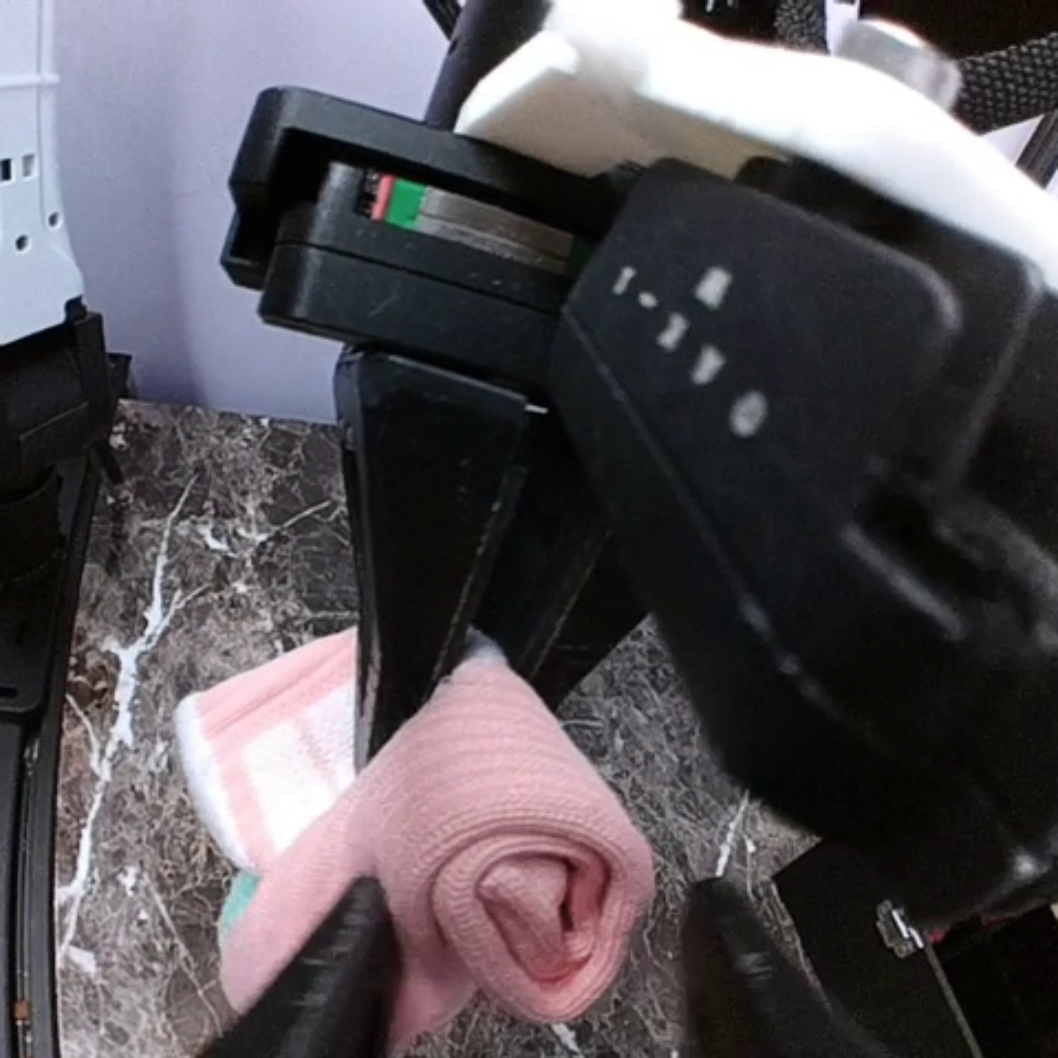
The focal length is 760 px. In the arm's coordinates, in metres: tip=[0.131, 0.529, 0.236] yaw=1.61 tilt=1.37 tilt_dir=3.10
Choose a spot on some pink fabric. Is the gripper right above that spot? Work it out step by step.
Pink fabric: at (512, 865)
Spot straight below the gripper: (541, 913)
Gap right in the image ≈ -0.011 m
Gap up in the image ≈ -0.003 m
Image right, in the arm's axes = (cos(yaw), sin(yaw)) = (cos(1.61), sin(1.61)) = (-0.039, 0.999)
Image up, in the arm's axes = (-sin(yaw), cos(yaw)) = (-0.999, -0.039)
Move = gap right × image right + gap up × image up = -0.011 × (-0.039, 0.999) + (-0.003) × (-0.999, -0.039) = (0.003, -0.011) m
Target = tip + move = (0.131, 0.529) + (0.003, -0.011) = (0.134, 0.518) m
Length of the move = √(0.003² + (-0.011)²) = 0.011 m
Lined up (within 0.02 m)? 0.011 < 0.02, so yes
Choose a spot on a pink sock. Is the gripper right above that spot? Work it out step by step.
Pink sock: at (267, 737)
Spot straight below the gripper: (541, 913)
Gap right in the image ≈ -0.043 m
Gap up in the image ≈ 0.037 m
Image right, in the arm's axes = (cos(yaw), sin(yaw)) = (cos(1.61), sin(1.61)) = (-0.039, 0.999)
Image up, in the arm's axes = (-sin(yaw), cos(yaw)) = (-0.999, -0.039)
Move = gap right × image right + gap up × image up = -0.043 × (-0.039, 0.999) + 0.037 × (-0.999, -0.039) = (-0.035, -0.044) m
Target = tip + move = (0.131, 0.529) + (-0.035, -0.044) = (0.096, 0.485) m
Length of the move = √((-0.035)² + (-0.044)²) = 0.056 m
Lined up (within 0.02 m)? 0.056 ≥ 0.02, so no
